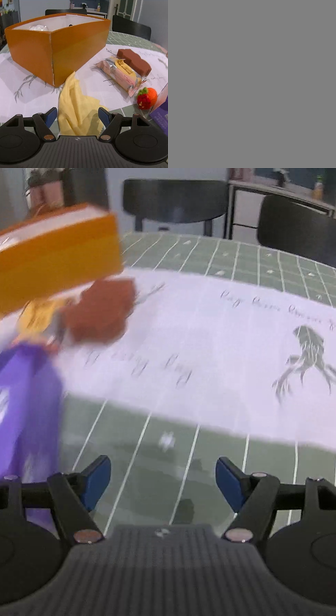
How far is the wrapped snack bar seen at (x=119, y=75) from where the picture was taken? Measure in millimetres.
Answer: 206
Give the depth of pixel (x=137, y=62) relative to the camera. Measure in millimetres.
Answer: 251
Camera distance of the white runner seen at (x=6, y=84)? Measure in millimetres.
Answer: 182
